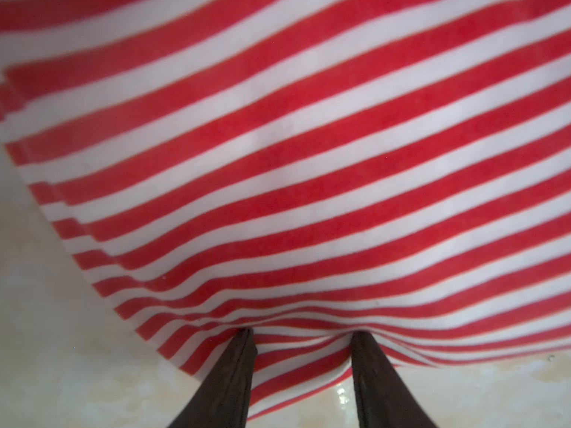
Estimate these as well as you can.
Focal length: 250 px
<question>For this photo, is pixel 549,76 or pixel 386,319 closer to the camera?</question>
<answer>pixel 549,76</answer>
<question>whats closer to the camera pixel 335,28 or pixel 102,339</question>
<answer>pixel 335,28</answer>
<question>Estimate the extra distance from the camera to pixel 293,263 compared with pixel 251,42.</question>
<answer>2.8 cm</answer>
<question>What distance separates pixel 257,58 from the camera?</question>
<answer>5.5 cm</answer>
